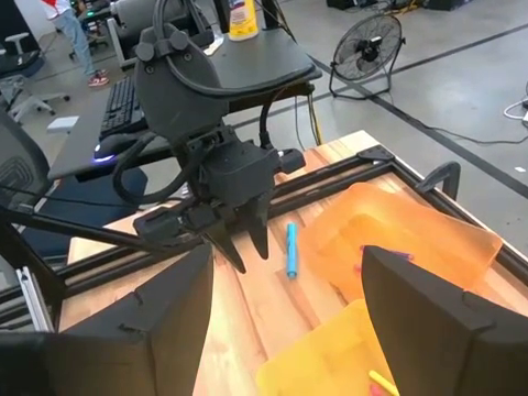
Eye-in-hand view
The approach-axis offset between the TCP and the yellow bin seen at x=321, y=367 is 0.284m.
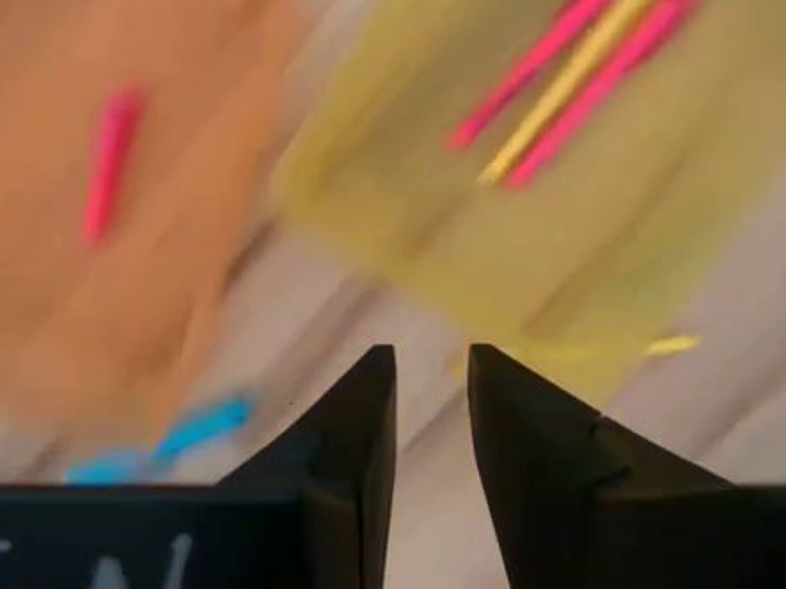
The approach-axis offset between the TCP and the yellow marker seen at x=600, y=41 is 0.224m.
